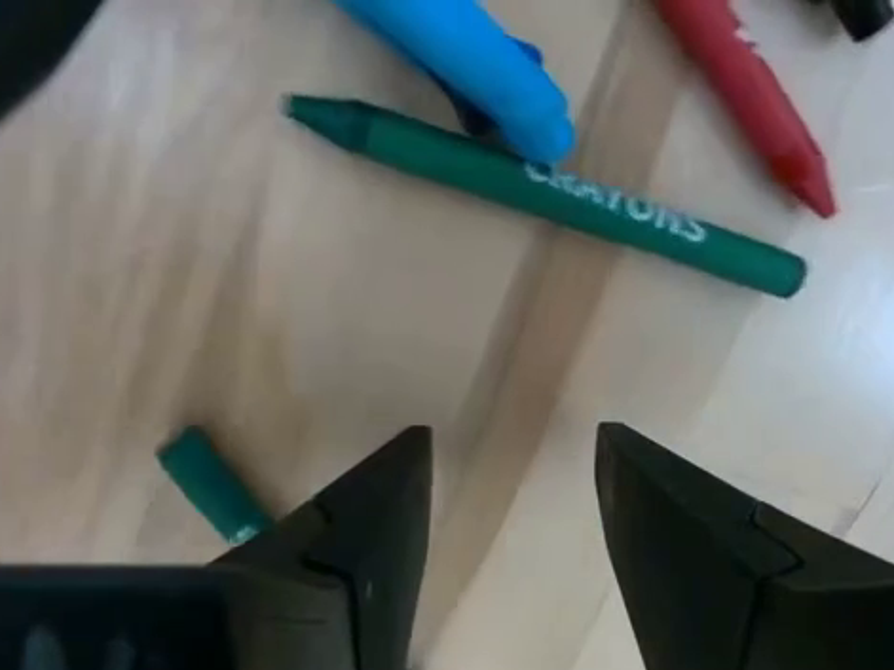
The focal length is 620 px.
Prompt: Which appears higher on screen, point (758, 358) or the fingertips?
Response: Point (758, 358)

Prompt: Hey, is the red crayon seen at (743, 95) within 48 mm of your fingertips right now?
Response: No

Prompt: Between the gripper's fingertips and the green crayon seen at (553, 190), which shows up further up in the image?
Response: The green crayon seen at (553, 190)

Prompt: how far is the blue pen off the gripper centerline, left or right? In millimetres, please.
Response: 11 mm left

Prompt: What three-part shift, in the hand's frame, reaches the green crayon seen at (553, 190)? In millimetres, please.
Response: 4 mm right; 46 mm up; 1 mm forward

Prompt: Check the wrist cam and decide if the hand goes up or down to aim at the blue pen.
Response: Up

